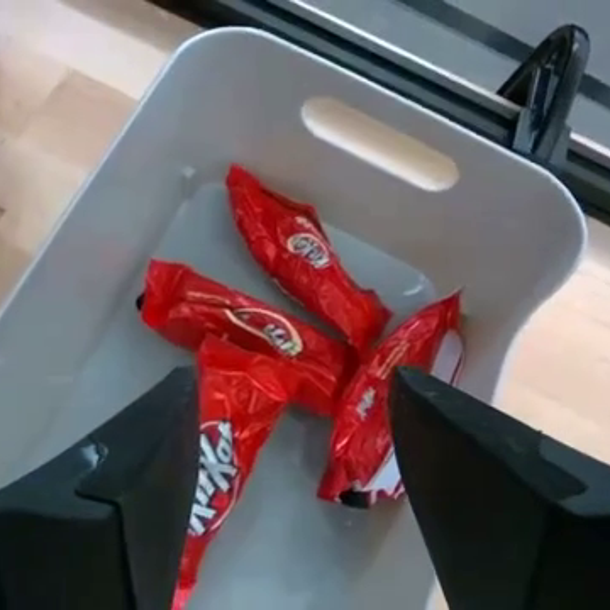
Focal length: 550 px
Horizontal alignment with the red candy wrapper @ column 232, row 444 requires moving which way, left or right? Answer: left
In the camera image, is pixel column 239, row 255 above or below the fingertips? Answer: above
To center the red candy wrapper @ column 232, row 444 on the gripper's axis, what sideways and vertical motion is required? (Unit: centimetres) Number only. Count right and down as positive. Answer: (-2, +6)
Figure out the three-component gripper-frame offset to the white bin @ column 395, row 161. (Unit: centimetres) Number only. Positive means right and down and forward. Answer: (+4, -3, +11)
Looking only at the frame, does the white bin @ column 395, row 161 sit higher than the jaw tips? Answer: yes
